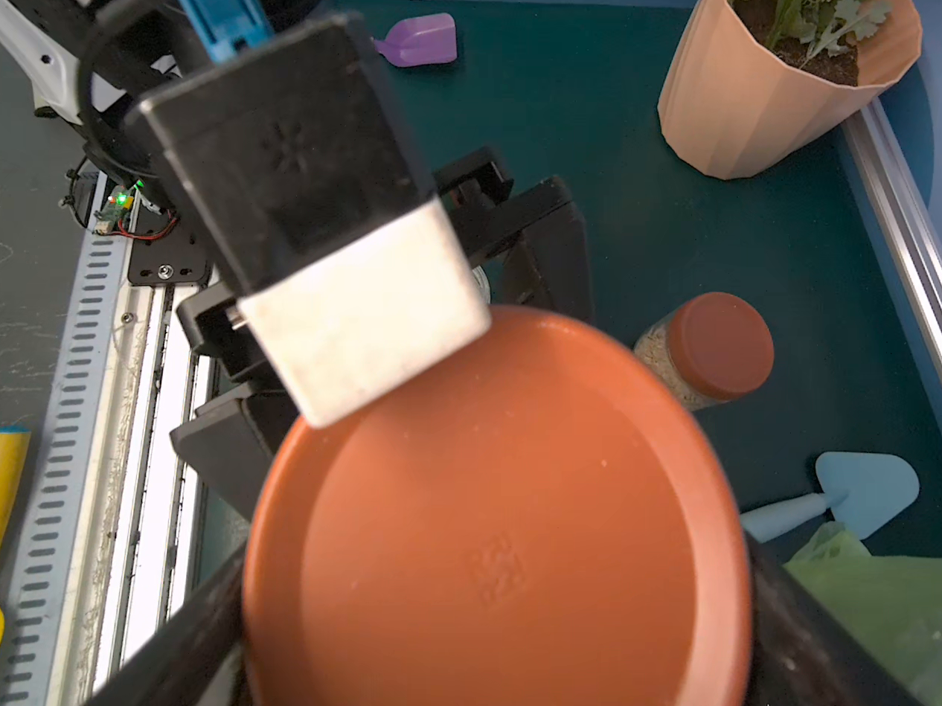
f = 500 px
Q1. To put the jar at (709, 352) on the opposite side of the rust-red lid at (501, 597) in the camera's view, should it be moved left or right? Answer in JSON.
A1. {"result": "left"}

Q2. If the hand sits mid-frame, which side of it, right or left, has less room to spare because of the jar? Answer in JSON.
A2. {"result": "right"}

